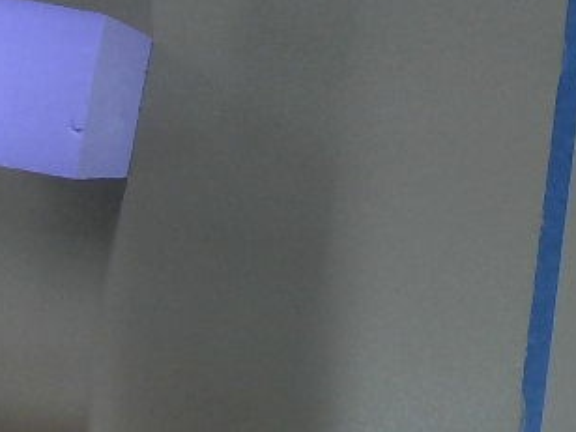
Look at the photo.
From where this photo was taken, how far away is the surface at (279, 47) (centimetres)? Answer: 36.9 cm
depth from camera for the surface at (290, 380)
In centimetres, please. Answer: 37.6 cm
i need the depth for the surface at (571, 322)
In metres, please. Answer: 0.361 m
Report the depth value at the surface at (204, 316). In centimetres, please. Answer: 37.9 cm
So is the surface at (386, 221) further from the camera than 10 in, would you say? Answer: Yep
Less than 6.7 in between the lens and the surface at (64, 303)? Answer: Nope
